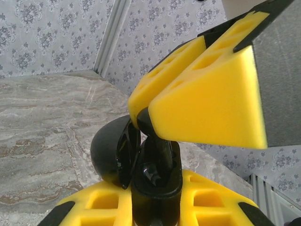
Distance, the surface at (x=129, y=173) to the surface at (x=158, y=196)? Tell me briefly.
Around 16mm.
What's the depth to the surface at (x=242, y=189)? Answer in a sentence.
It's roughly 544mm from the lens.
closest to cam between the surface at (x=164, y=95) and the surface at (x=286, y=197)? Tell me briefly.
Looks like the surface at (x=164, y=95).
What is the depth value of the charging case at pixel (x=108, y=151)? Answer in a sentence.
The charging case at pixel (x=108, y=151) sits about 66mm away.
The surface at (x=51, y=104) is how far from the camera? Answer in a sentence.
I'd estimate 476mm.
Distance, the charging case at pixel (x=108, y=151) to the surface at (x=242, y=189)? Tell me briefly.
~594mm
